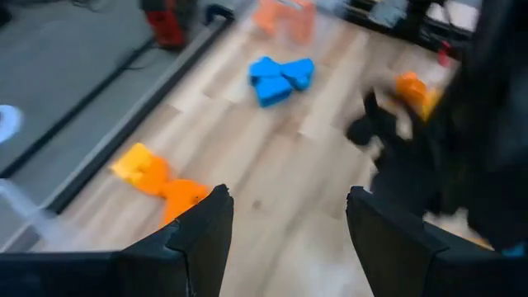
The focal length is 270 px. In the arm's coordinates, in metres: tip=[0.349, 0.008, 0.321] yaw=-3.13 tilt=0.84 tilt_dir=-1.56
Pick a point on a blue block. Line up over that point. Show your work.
Blue block: pixel (274, 89)
Where the gripper would land: (275, 267)
Error right in the image ≈ 0.004 m
Error up in the image ≈ 0.308 m
Image right, in the arm's axes = (cos(yaw), sin(yaw)) = (cos(-3.13), sin(-3.13)) = (-1.000, -0.012)
Image up, in the arm's axes = (-sin(yaw), cos(yaw)) = (0.012, -1.000)
Move = error right * image right + error up * image up = 0.004 * (-1.000, -0.012) + 0.308 * (0.012, -1.000) = (0.000, -0.308) m
Target = tip + move = (0.349, 0.008) + (0.000, -0.308) = (0.349, -0.300) m
Distance to move = sqrt(0.000^2 + (-0.308)^2) = 0.308 m
Lined up to begin with (within 0.02 m)? 0.308 >= 0.02, so no
